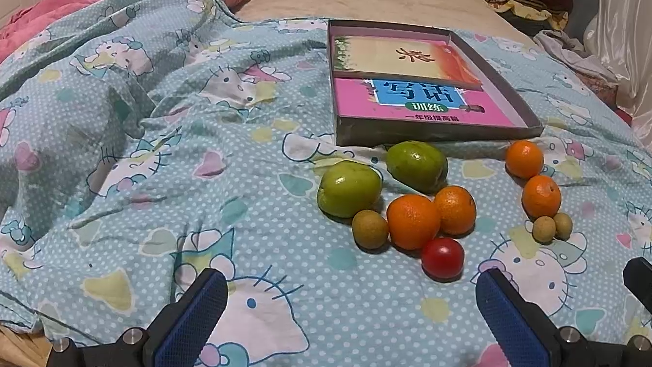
### Not the length, the width: how wide is the green fruit at pixel (350, 187)?
(1) 42 millimetres
(2) 76 millimetres
1

### Which of the small red fruit at pixel (442, 253) and the light-blue cartoon-print blanket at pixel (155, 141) is at the front, depth-wise?
(1) the light-blue cartoon-print blanket
(2) the small red fruit
2

### What distance is the green fruit at pixel (350, 187) from the camera at?
(1) 116 millimetres
(2) 205 millimetres
2

